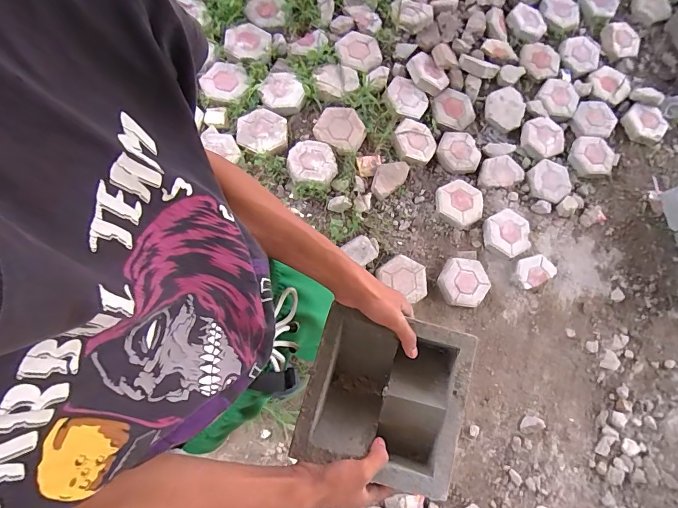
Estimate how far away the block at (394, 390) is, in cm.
50.8
